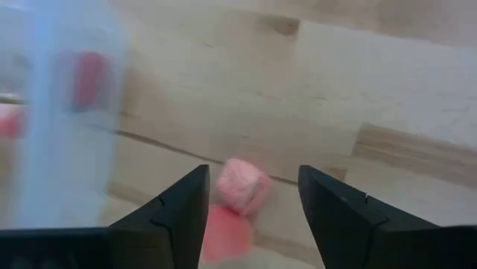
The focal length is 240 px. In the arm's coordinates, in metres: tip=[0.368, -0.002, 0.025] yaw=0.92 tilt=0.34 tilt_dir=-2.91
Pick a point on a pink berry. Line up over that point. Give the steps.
Pink berry: pixel (242, 186)
Where the gripper would land: (270, 159)
Error right in the picture ≈ -0.012 m
Error up in the picture ≈ -0.012 m
Picture right, in the arm's axes = (cos(yaw), sin(yaw)) = (cos(0.92), sin(0.92)) = (0.606, 0.796)
Picture up, in the arm's axes = (-sin(yaw), cos(yaw)) = (-0.796, 0.606)
Move = error right × picture right + error up × picture up = -0.012 × (0.606, 0.796) + (-0.012) × (-0.796, 0.606) = (0.002, -0.017) m
New position = tip + move = (0.368, -0.002) + (0.002, -0.017) = (0.370, -0.019) m
Distance to move = √(0.002² + (-0.017)²) = 0.017 m
Lined up to begin with (within 0.02 m)? 0.017 < 0.02, so yes
